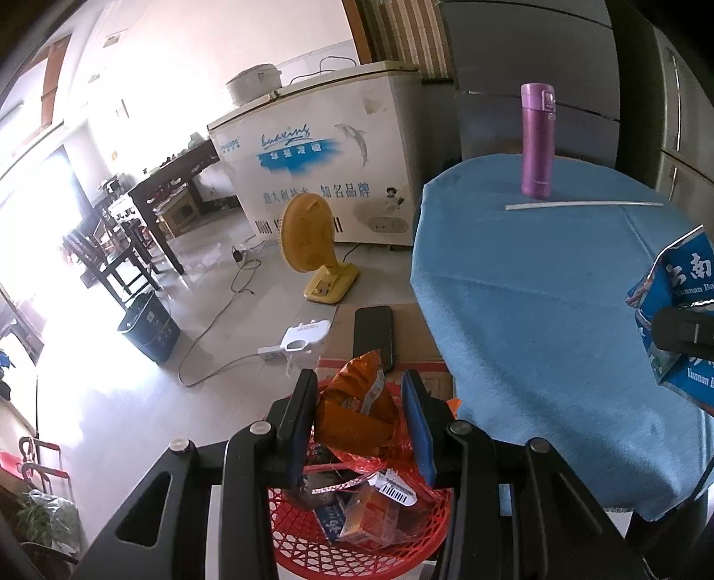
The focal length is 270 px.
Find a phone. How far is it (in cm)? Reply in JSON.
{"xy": [374, 335], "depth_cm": 49.9}
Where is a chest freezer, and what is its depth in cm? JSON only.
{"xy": [321, 161], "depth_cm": 109.9}
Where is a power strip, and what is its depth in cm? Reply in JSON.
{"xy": [304, 341], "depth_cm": 82.0}
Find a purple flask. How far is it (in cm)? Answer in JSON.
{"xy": [538, 141], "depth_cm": 33.2}
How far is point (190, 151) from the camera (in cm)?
161.1
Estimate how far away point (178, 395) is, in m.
1.063
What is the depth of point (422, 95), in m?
1.064
